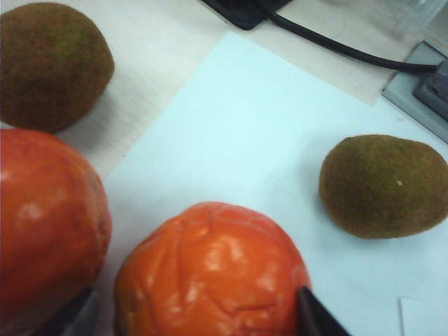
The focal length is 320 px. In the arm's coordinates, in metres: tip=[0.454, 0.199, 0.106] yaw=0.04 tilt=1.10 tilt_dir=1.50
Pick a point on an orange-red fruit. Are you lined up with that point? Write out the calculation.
Orange-red fruit: pixel (220, 271)
Going straight down, the gripper lands at: (198, 290)
Gap right in the image ≈ 0.004 m
Gap up in the image ≈ 0.004 m
Image right, in the arm's axes = (cos(yaw), sin(yaw)) = (cos(0.04), sin(0.04)) = (0.999, 0.040)
Image up, in the arm's axes = (-sin(yaw), cos(yaw)) = (-0.040, 0.999)
Move = gap right · image right + gap up · image up = 0.004 · (0.999, 0.040) + 0.004 · (-0.040, 0.999) = (0.004, 0.004) m
Goal = tip + move = (0.454, 0.199) + (0.004, 0.004) = (0.458, 0.203) m
Length of the move = √(0.004² + 0.004²) = 0.006 m
Lined up (within 0.02 m)? 0.006 < 0.02, so yes
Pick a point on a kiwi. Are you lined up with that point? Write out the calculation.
Kiwi: pixel (383, 183)
Going straight down, the gripper lands at: (198, 290)
Gap right in the image ≈ 0.087 m
Gap up in the image ≈ 0.057 m
Image right, in the arm's axes = (cos(yaw), sin(yaw)) = (cos(0.04), sin(0.04)) = (0.999, 0.040)
Image up, in the arm's axes = (-sin(yaw), cos(yaw)) = (-0.040, 0.999)
Move = gap right · image right + gap up · image up = 0.087 · (0.999, 0.040) + 0.057 · (-0.040, 0.999) = (0.085, 0.060) m
Goal = tip + move = (0.454, 0.199) + (0.085, 0.060) = (0.539, 0.259) m
Length of the move = √(0.085² + 0.060²) = 0.104 m
Lined up (within 0.02 m)? 0.104 ≥ 0.02, so no
